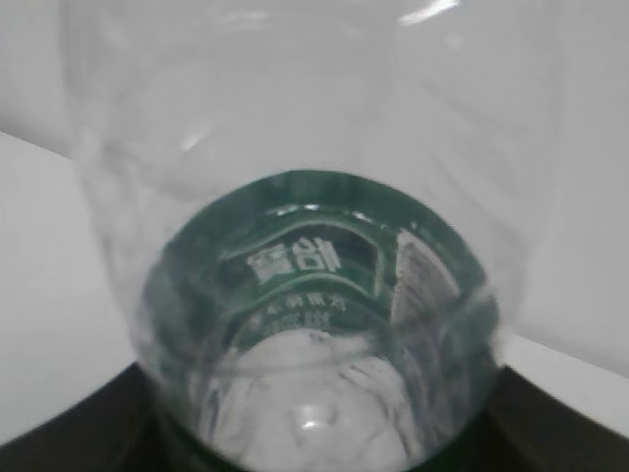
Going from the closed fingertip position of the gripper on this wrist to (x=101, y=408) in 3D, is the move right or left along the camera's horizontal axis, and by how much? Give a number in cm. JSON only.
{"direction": "left", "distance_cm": 3.2}

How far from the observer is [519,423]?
69 millimetres

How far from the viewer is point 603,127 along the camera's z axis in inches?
13.64

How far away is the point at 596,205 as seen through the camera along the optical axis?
0.38 m

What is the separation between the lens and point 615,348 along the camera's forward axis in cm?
40.8

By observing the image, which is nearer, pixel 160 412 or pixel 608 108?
pixel 160 412

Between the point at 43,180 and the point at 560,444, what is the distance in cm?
55.1

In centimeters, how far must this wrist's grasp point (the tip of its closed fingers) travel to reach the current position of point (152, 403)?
5.2

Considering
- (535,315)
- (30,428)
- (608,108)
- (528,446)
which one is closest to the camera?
(528,446)

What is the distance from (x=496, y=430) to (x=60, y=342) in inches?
12.40

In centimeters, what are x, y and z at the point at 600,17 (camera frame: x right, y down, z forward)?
(17.9, -12.7, 30.8)

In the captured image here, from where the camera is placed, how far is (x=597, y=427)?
0.07m

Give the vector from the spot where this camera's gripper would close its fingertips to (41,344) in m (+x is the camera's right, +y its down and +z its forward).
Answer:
(-0.174, 0.055, 0.188)

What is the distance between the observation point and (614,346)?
40.8 cm

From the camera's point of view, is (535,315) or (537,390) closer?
(537,390)

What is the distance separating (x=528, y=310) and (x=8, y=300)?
41.1 cm

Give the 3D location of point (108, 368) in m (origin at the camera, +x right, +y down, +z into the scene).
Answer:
(-0.129, 0.093, 0.302)

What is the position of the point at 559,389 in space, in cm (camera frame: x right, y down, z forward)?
(17.8, 12.6, 35.8)

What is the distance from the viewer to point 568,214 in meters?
0.39

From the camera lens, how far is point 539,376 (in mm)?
368

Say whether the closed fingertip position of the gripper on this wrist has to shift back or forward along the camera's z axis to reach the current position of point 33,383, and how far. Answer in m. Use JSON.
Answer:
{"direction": "forward", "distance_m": 0.161}

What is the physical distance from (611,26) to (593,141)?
82 millimetres

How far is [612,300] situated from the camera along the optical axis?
0.40 metres

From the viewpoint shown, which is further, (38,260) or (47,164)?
(47,164)

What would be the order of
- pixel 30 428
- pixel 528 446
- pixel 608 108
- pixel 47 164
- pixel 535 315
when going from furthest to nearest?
pixel 47 164
pixel 535 315
pixel 608 108
pixel 30 428
pixel 528 446

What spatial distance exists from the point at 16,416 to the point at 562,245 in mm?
396

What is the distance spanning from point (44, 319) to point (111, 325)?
4.4cm
